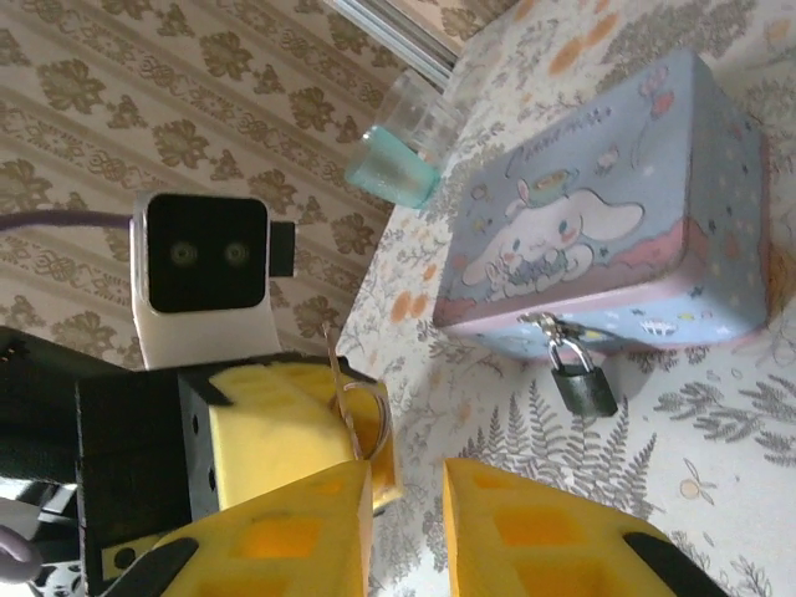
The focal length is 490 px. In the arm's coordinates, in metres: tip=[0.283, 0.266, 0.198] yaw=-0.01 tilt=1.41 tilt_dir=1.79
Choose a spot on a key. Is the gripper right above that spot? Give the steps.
Key: pixel (337, 382)
Going straight down, the gripper lands: right of the picture
Gap right in the picture ≈ -0.026 m
Gap up in the picture ≈ 0.041 m
Picture right, in the arm's axes = (cos(yaw), sin(yaw)) = (cos(-0.01), sin(-0.01)) = (1.000, -0.010)
Picture up, in the arm's axes = (-sin(yaw), cos(yaw)) = (0.010, 1.000)
Move = gap right × picture right + gap up × picture up = -0.026 × (1.000, -0.010) + 0.041 × (0.010, 1.000) = (-0.026, 0.041) m
Target = tip + move = (0.283, 0.266) + (-0.026, 0.041) = (0.257, 0.307) m
Distance to move = √((-0.026)² + 0.041²) = 0.049 m
Lined up (within 0.02 m)? 0.049 ≥ 0.02, so no
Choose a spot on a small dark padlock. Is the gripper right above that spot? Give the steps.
Small dark padlock: pixel (582, 381)
Going straight down, the gripper lands: right of the picture
Gap right in the picture ≈ -0.041 m
Gap up in the picture ≈ 0.122 m
Picture right, in the arm's axes = (cos(yaw), sin(yaw)) = (cos(-0.01), sin(-0.01)) = (1.000, -0.010)
Picture up, in the arm's axes = (-sin(yaw), cos(yaw)) = (0.010, 1.000)
Move = gap right × picture right + gap up × picture up = -0.041 × (1.000, -0.010) + 0.122 × (0.010, 1.000) = (-0.040, 0.122) m
Target = tip + move = (0.283, 0.266) + (-0.040, 0.122) = (0.243, 0.388) m
Distance to move = √((-0.040)² + 0.122²) = 0.128 m
Lined up (within 0.02 m)? 0.128 ≥ 0.02, so no
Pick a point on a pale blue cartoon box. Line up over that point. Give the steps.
Pale blue cartoon box: pixel (597, 218)
Going straight down, the gripper lands: right of the picture
Gap right in the picture ≈ 0.024 m, ignoring height (the point only appears left of the landing spot because of the viewpoint)
Gap up in the picture ≈ 0.156 m
Picture right, in the arm's axes = (cos(yaw), sin(yaw)) = (cos(-0.01), sin(-0.01)) = (1.000, -0.010)
Picture up, in the arm's axes = (-sin(yaw), cos(yaw)) = (0.010, 1.000)
Move = gap right × picture right + gap up × picture up = 0.024 × (1.000, -0.010) + 0.156 × (0.010, 1.000) = (0.026, 0.156) m
Target = tip + move = (0.283, 0.266) + (0.026, 0.156) = (0.309, 0.422) m
Distance to move = √(0.026² + 0.156²) = 0.158 m
Lined up before moving (within 0.02 m)? 0.158 ≥ 0.02, so no
